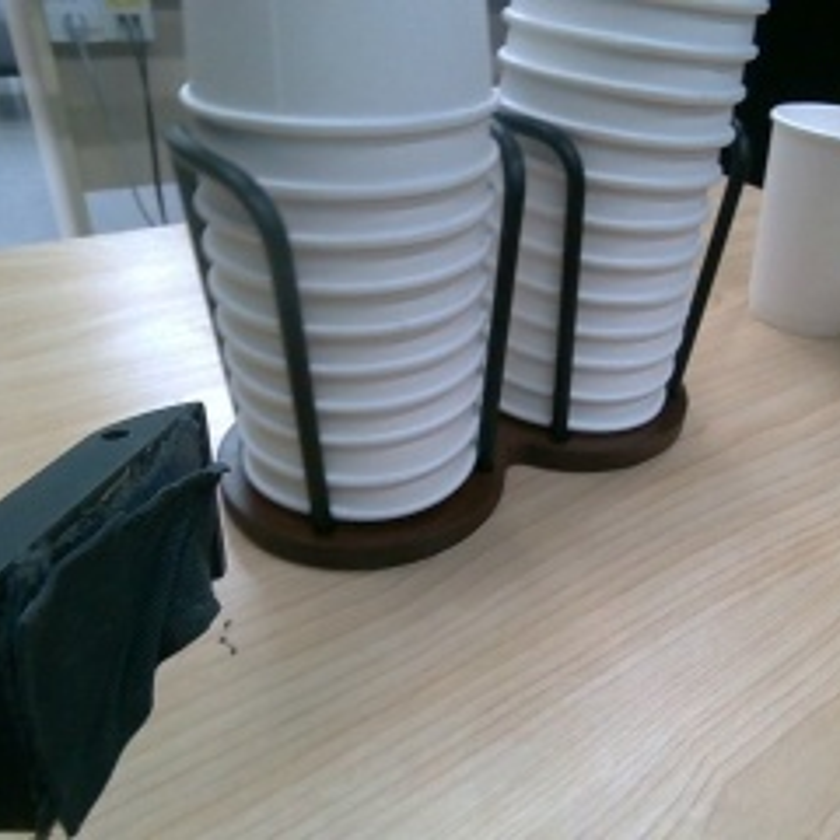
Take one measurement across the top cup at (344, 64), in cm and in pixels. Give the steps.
Actual size ≈ 7.6 cm
Edges: (190, 64), (491, 64)
Apparent size = 491 - 190 = 301 px
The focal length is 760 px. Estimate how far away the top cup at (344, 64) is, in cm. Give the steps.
Depth = focal length * actual size / apparent size = 760 * 7.6 / 301 = 19.2 cm
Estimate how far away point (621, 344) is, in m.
0.29
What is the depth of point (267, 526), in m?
0.25
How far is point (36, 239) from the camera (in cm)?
204.2
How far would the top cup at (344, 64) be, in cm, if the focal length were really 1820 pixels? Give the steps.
Depth = focal length * actual size / apparent size = 1820 * 7.6 / 301 = 46.0 cm
